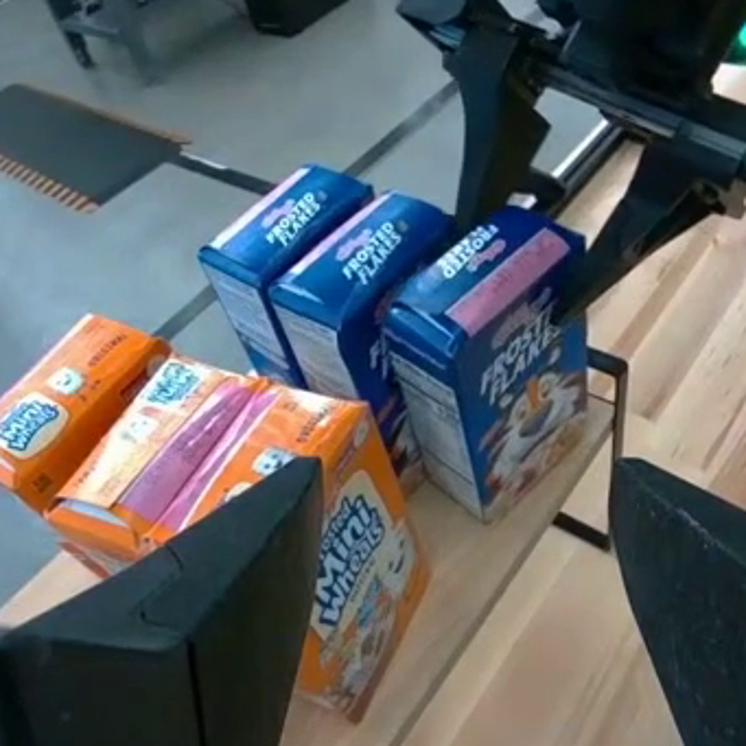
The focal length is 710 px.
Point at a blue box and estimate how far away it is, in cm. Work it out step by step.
Location: (311, 202)
Opposite edges: (244, 344), (306, 166)
Size in the image = √((306 - 244)² + (344 - 166)²) = 188 px
Real size ≈ 8.5 cm
Distance = focal length · real size / size in the image = 710 · 8.5 / 188 = 32.1 cm
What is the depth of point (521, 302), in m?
0.251
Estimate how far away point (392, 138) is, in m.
2.584
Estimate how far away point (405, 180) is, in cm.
238.7
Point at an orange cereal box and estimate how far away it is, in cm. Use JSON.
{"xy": [292, 425], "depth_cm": 22.3}
